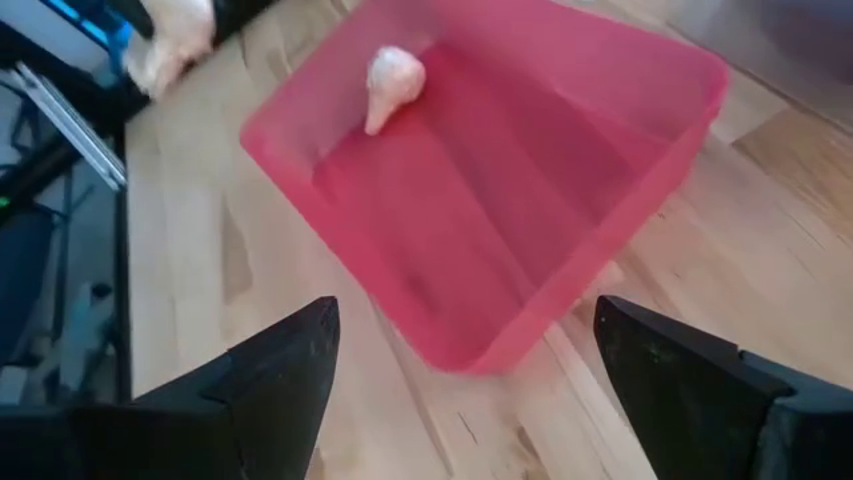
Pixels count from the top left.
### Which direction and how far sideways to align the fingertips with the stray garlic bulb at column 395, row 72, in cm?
My estimate is 4.1 centimetres to the left.

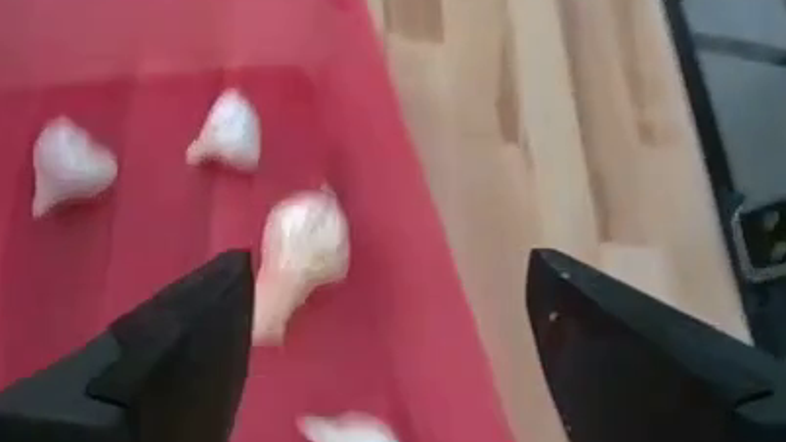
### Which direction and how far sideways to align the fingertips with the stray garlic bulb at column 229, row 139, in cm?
My estimate is 6.4 centimetres to the left.

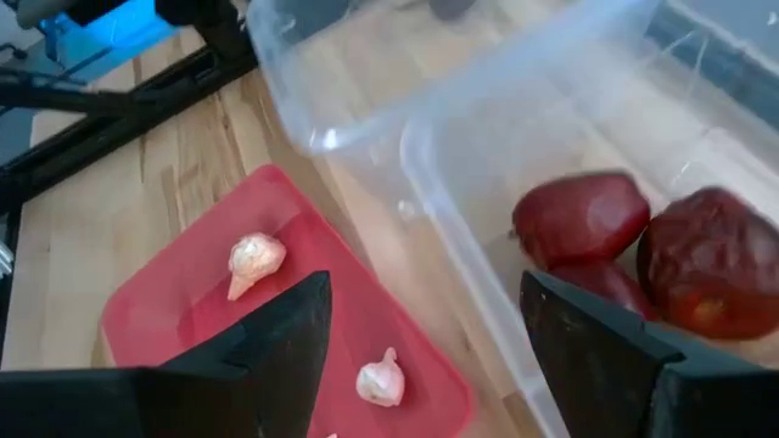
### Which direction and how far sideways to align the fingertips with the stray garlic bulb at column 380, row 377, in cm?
My estimate is 2.3 centimetres to the left.

